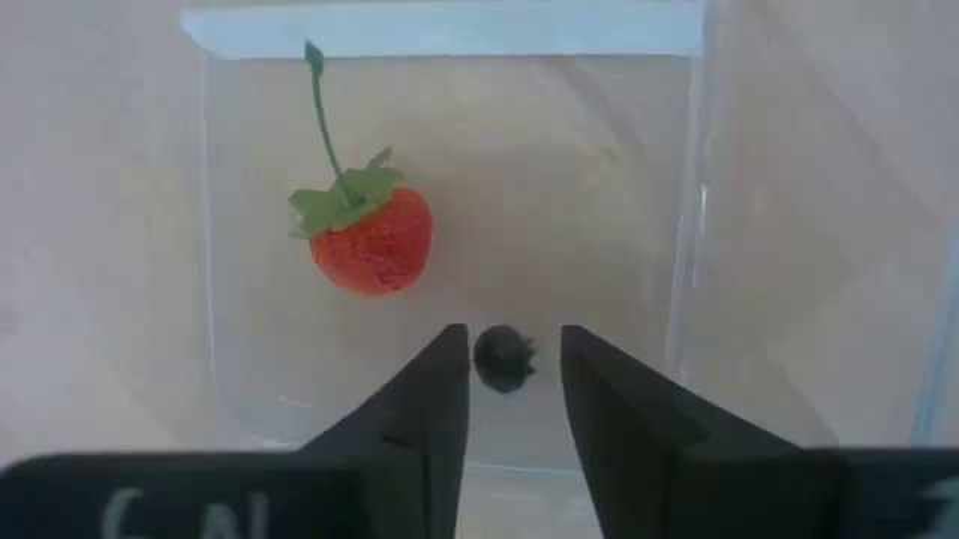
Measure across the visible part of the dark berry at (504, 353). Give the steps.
Actual span ~ 1.7 cm
Opposite edges: (504, 325), (504, 393)
Apparent span = 393 - 325 = 68 px
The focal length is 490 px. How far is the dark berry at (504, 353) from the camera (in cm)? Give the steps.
Distance from the camera = focal length * actual span / apparent span = 490 * 1.7 / 68 = 12.2 cm
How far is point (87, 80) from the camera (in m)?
0.131
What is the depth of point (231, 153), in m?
0.128
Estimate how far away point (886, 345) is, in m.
0.113
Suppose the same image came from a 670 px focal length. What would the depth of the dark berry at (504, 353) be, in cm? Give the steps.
Distance from the camera = focal length * actual span / apparent span = 670 * 1.7 / 68 = 16.8 cm
